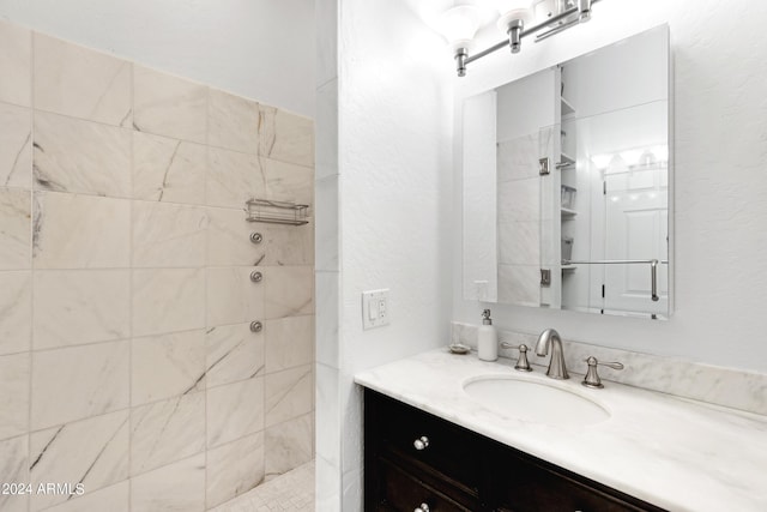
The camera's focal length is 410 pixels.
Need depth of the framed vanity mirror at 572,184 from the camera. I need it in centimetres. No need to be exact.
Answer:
Close to 112cm.
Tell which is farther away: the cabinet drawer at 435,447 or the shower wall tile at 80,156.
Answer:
I'd go with the shower wall tile.
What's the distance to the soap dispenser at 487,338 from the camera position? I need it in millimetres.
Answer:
Depth: 1204mm.
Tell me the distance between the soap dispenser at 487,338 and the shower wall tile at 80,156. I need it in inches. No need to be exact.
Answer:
Somewhere around 55in.
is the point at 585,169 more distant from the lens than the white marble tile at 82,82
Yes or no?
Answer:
No
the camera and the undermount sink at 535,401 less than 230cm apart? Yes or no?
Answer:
Yes
